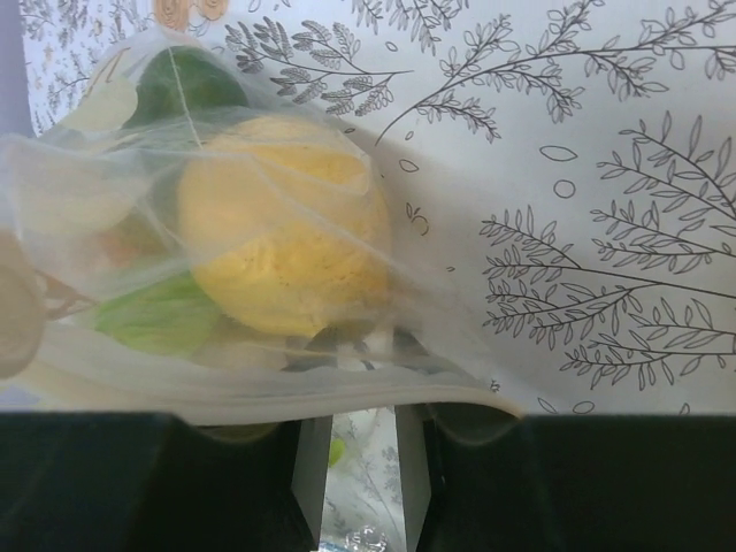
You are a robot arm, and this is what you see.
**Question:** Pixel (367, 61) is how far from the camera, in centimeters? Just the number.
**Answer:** 17.7

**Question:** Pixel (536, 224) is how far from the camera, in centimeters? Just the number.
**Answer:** 14.9

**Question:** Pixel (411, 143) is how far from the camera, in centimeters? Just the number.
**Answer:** 17.2

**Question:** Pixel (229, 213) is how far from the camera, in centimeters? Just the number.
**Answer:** 14.6

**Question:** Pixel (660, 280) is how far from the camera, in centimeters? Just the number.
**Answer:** 13.0

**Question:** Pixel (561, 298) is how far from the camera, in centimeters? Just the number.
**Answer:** 14.8

